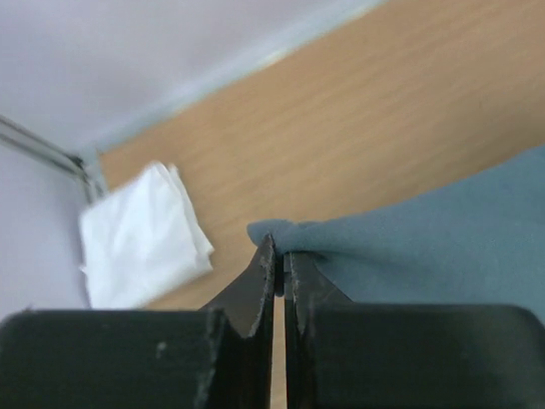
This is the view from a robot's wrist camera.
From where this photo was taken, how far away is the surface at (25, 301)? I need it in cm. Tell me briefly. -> In this image, the depth of the surface at (25, 301) is roughly 50.5 centimeters.
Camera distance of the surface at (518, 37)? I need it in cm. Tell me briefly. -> In this image, the depth of the surface at (518, 37) is roughly 57.5 centimeters.
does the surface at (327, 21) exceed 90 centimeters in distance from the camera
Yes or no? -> no
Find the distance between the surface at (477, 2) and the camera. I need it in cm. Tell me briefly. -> From where the picture was taken, the surface at (477, 2) is about 60.7 centimeters away.
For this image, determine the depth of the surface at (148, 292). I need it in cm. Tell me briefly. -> The distance from the camera to the surface at (148, 292) is 57.9 centimeters.
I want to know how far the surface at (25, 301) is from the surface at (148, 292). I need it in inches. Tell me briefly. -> The surface at (25, 301) and the surface at (148, 292) sit about 5.9 inches from each other.
